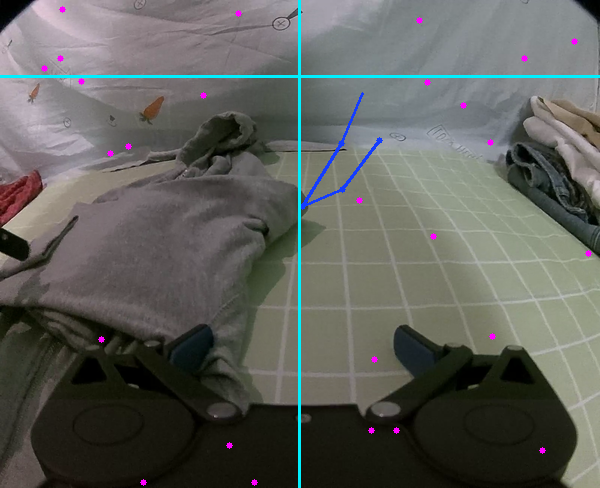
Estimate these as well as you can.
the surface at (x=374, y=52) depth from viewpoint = 34.5 cm.
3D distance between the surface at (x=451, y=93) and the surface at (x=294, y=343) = 49.3 cm.
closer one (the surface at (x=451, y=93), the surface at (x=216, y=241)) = The surface at (x=216, y=241).
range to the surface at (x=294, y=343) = 14.9 cm.
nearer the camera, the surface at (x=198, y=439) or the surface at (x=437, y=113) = The surface at (x=198, y=439).
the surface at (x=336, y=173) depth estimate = 35.6 cm.
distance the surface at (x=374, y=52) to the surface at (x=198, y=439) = 48.8 cm.
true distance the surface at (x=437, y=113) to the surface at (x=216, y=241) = 45.5 cm.
